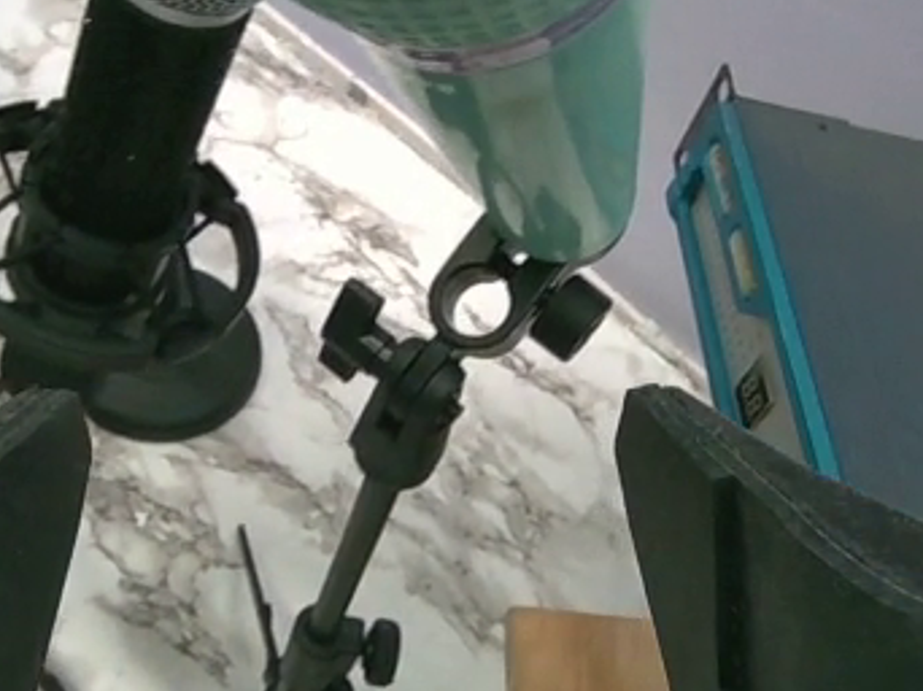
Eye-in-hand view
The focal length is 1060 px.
Q: How far the fingers are from the shock-mount stand at pixel (x=406, y=419)?
(A) 25.4 centimeters
(B) 8.8 centimeters
(C) 14.9 centimeters
(D) 43.2 centimeters
A: B
